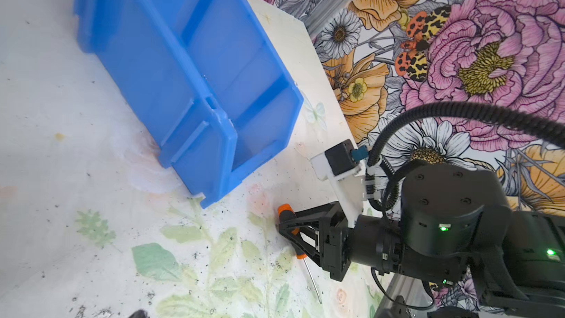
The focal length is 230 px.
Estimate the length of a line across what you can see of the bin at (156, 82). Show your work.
Actual size: about 18.1 cm
Opposite edges: (131, 108), (258, 19)
Apparent size = sqrt((258 - 131)^2 + (108 - 19)^2) = 155 px
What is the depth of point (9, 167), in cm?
18.3
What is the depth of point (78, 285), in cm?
18.8
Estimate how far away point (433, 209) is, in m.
0.180
